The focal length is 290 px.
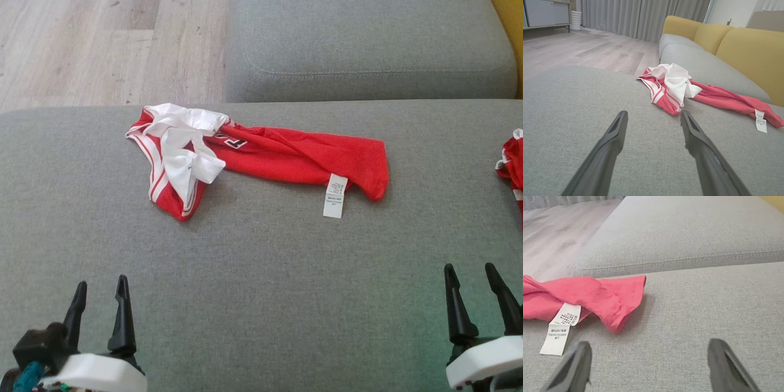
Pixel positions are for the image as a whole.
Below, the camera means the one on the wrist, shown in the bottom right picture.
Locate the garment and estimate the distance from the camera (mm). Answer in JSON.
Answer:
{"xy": [534, 303], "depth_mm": 332}

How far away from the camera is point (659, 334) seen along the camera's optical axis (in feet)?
0.938

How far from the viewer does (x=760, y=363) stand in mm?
238

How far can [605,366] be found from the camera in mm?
252

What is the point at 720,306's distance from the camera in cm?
32.4

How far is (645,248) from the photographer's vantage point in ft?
2.135

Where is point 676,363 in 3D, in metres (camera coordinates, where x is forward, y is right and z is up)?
(0.247, 0.020, -0.060)

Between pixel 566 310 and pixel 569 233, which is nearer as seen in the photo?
pixel 566 310

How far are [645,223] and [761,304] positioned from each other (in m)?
0.507

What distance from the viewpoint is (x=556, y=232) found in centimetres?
247.4

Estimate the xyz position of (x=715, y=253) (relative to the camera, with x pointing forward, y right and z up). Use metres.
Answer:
(0.608, 0.127, 0.082)

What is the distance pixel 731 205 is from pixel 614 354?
2.267ft

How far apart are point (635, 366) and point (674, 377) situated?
36 mm

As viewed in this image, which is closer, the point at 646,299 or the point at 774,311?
the point at 774,311

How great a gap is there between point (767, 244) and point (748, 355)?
0.420 m

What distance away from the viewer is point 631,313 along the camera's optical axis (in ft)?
0.997

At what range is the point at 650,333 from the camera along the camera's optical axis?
28.9 cm

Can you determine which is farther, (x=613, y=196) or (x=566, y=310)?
(x=613, y=196)
